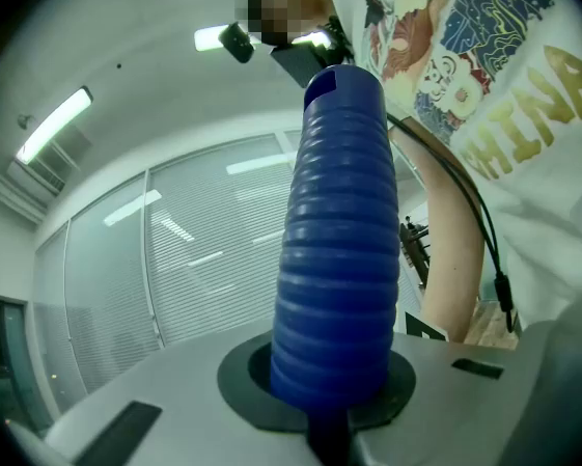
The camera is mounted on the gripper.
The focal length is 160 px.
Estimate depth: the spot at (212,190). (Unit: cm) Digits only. 113.4
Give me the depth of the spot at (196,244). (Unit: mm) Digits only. 979
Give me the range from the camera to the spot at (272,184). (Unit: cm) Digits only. 119.1
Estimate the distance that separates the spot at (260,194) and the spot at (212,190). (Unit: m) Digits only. 0.382
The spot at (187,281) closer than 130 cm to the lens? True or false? true
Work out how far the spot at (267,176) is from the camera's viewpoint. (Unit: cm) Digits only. 121.3
